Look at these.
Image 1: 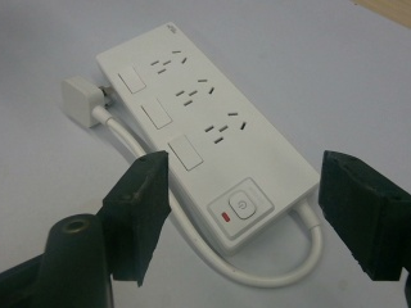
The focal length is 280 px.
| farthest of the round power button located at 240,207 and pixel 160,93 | pixel 160,93 |
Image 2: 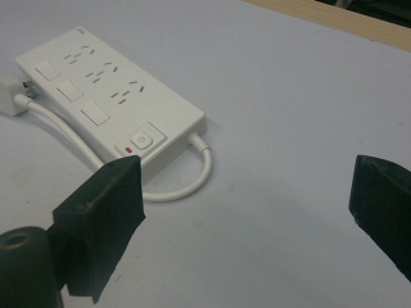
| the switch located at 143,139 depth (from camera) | 0.24m |
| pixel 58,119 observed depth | 0.27m |
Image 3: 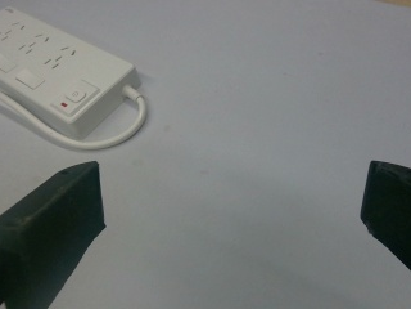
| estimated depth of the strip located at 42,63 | 0.28m |
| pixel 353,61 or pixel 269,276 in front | pixel 269,276 |
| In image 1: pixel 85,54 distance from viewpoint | 0.30m |
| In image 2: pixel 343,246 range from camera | 0.21m |
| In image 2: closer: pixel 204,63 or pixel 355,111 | pixel 355,111 |
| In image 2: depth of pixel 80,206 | 0.07m |
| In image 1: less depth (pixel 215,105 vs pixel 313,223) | pixel 313,223 |
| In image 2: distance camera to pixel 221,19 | 0.38m |
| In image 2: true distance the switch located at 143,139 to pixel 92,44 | 0.16m |
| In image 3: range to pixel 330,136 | 0.25m |
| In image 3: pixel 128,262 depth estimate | 0.20m |
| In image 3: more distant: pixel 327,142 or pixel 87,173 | pixel 327,142 |
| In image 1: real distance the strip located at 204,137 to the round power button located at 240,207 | 0.06m |
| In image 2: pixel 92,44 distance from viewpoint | 0.32m |
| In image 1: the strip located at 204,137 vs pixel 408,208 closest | pixel 408,208 |
